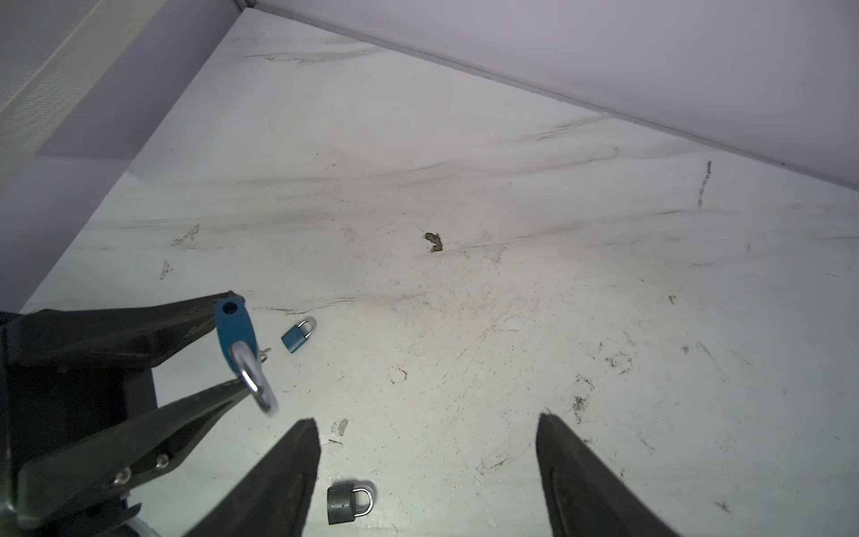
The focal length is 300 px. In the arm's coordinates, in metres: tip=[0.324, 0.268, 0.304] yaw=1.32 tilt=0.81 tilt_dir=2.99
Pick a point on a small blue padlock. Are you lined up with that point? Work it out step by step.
Small blue padlock: pixel (299, 332)
Spot straight below the gripper: (446, 388)
Gap right in the image: about -0.186 m
Gap up in the image: about 0.064 m
Image right, in the arm's axes = (cos(yaw), sin(yaw)) = (cos(1.32), sin(1.32)) = (0.248, 0.969)
Image up, in the arm's axes = (-sin(yaw), cos(yaw)) = (-0.969, 0.248)
Move = gap right * image right + gap up * image up = -0.186 * (0.248, 0.969) + 0.064 * (-0.969, 0.248) = (-0.108, -0.164) m
Target = tip + move = (0.324, 0.268) + (-0.108, -0.164) = (0.216, 0.104) m
Length of the move = sqrt((-0.108)^2 + (-0.164)^2) = 0.196 m
Lined up (within 0.02 m)? 0.196 >= 0.02, so no
